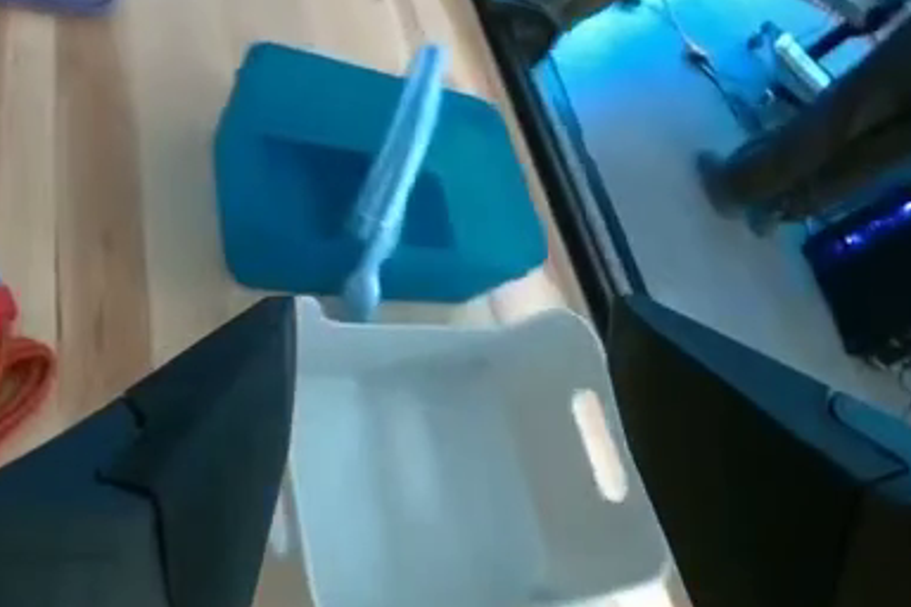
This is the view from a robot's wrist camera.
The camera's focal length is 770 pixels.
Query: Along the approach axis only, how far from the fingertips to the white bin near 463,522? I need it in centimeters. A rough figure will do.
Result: About 22 cm.
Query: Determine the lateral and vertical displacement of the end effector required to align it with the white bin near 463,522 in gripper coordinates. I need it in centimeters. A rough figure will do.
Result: 3 cm to the right, 25 cm down.
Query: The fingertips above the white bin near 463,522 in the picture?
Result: Yes.
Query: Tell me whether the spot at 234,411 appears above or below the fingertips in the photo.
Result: Below.
